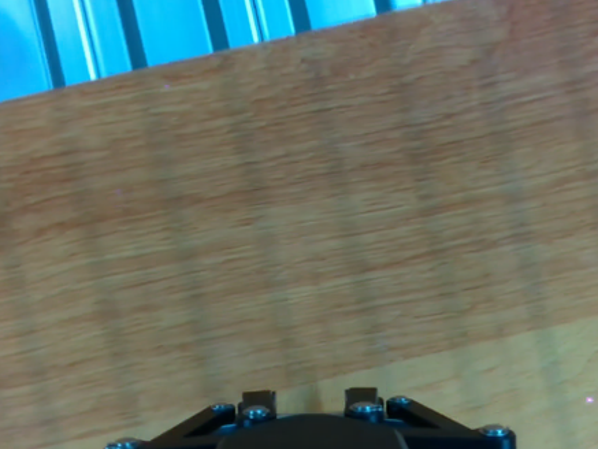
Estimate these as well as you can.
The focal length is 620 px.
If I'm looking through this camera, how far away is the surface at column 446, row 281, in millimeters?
297 millimeters.
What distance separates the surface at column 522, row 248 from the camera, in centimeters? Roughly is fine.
30 centimeters.
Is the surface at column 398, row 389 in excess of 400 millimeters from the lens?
Nope.
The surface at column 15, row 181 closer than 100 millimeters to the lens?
Nope.
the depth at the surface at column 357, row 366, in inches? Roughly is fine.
12 inches.
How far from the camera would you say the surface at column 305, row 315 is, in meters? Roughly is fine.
0.30 meters.
